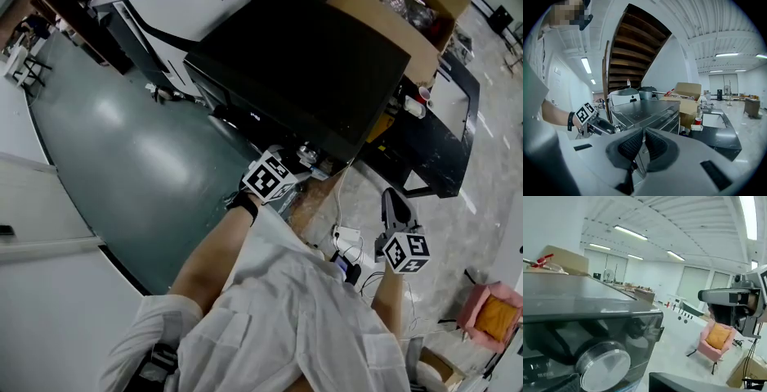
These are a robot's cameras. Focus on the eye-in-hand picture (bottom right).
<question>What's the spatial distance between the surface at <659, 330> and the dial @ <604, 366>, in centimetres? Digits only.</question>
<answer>11.0</answer>
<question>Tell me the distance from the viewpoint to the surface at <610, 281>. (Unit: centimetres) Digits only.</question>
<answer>549.3</answer>
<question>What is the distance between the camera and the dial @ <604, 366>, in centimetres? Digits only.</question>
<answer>8.7</answer>
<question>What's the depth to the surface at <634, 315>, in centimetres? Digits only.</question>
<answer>12.9</answer>
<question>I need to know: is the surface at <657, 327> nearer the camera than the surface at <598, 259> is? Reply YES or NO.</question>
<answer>YES</answer>
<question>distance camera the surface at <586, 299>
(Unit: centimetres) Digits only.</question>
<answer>12.8</answer>
